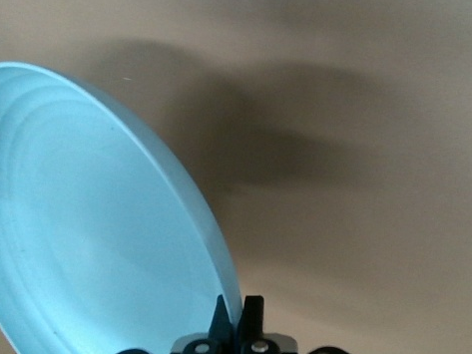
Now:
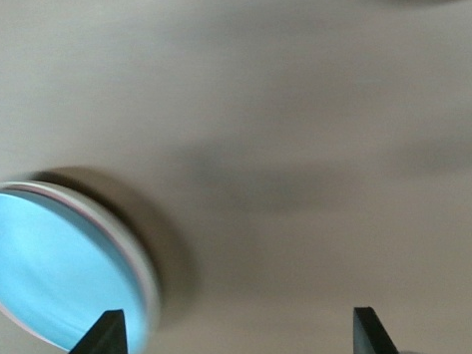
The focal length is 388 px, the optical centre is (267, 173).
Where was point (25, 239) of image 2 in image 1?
out of view
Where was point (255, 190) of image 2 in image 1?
out of view
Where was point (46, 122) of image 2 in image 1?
out of view
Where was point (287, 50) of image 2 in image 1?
out of view
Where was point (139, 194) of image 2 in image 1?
out of view
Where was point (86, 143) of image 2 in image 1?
out of view
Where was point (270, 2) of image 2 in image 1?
out of view
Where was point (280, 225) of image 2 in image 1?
out of view
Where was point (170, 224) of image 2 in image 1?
out of view
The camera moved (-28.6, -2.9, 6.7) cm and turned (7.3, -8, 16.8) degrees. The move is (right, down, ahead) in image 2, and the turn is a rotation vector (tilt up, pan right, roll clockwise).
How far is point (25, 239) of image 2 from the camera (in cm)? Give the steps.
Match in image 1: out of view, so can't triangulate
Estimated depth ≈ 35.7 cm
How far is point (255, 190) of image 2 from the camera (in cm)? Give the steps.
Match in image 1: out of view, so can't triangulate
Estimated depth ≈ 28.8 cm
